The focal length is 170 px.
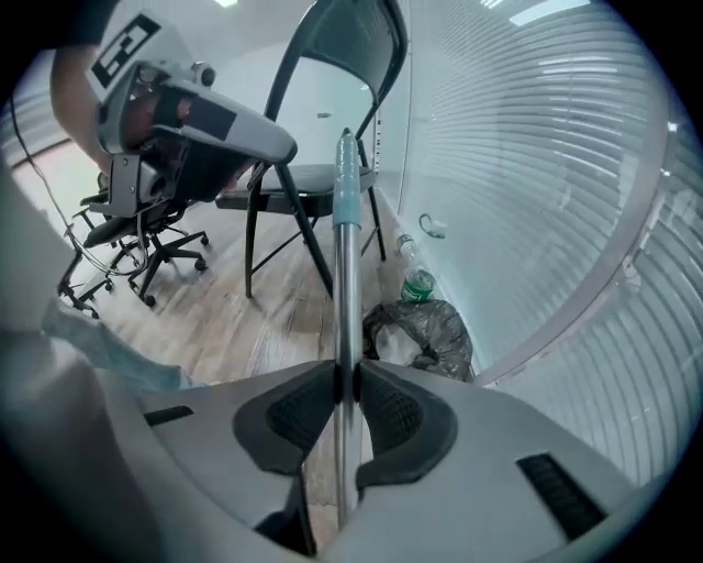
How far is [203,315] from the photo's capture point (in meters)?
0.562

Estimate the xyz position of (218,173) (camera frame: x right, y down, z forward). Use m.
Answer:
(-0.120, -0.095, 0.113)

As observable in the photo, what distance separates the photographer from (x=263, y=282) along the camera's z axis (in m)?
0.712

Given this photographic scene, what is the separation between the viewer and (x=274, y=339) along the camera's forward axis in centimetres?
50.6

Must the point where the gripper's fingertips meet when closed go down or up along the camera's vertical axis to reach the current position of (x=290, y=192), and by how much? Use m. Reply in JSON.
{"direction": "up", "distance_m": 0.192}

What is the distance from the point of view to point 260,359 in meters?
0.452

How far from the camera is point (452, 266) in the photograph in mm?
544

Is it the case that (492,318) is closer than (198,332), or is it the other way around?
(492,318)

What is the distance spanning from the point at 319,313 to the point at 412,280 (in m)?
0.339

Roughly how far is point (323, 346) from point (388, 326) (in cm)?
21.0

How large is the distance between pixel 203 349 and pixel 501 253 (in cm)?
95.4

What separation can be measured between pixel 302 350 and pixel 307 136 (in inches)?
129.22

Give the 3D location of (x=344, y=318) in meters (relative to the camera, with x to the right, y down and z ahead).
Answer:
(-0.003, 0.025, 0.101)

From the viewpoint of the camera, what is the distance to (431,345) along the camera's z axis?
358mm

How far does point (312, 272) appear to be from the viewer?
0.758 metres

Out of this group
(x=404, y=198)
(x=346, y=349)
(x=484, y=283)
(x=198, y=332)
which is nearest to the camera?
(x=346, y=349)

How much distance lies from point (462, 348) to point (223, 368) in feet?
2.309

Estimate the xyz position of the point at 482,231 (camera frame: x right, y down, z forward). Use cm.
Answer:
(37.1, -13.0, 38.3)

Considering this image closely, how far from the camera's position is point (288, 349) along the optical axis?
0.484m

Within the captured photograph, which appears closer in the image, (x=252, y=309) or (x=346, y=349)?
(x=346, y=349)

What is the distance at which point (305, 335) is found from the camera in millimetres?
521

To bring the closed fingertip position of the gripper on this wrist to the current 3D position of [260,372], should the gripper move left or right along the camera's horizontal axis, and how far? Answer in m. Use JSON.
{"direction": "left", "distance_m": 0.257}

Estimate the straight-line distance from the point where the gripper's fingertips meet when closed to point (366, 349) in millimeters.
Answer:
384

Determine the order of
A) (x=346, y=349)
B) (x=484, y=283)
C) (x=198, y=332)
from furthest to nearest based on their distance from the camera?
(x=198, y=332) → (x=484, y=283) → (x=346, y=349)

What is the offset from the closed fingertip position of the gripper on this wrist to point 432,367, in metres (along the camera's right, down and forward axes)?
(0.193, 0.150, 0.221)

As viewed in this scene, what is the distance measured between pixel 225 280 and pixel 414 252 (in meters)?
0.941

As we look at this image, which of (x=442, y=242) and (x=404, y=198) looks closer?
(x=442, y=242)
